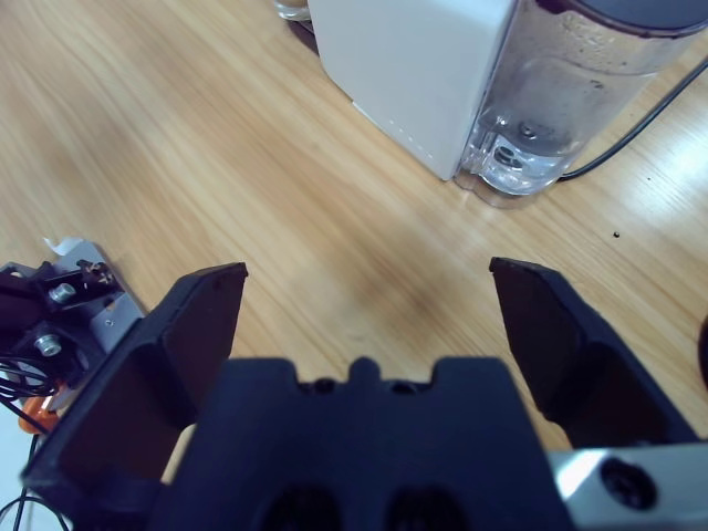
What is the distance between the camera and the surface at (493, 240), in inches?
Approximately 11.0 in
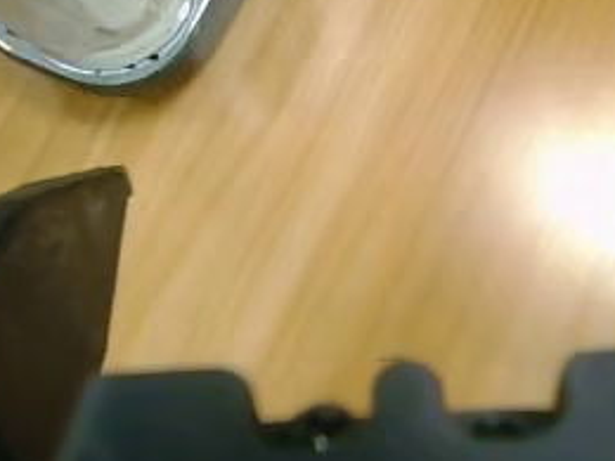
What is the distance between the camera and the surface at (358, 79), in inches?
Approximately 10.7 in
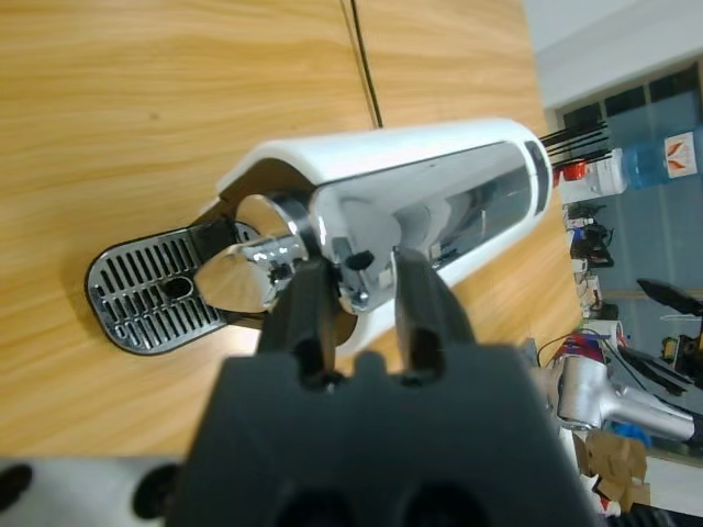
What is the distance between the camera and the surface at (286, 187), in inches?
Approximately 5.3 in
